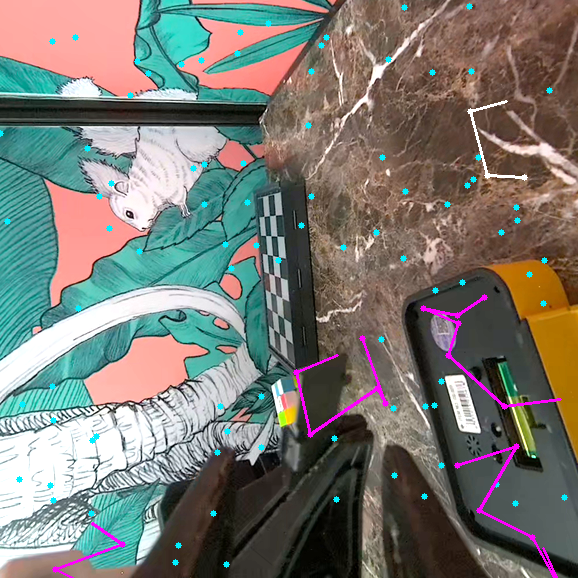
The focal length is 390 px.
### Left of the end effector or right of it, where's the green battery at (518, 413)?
right

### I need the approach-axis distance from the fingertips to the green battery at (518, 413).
around 3.5 inches

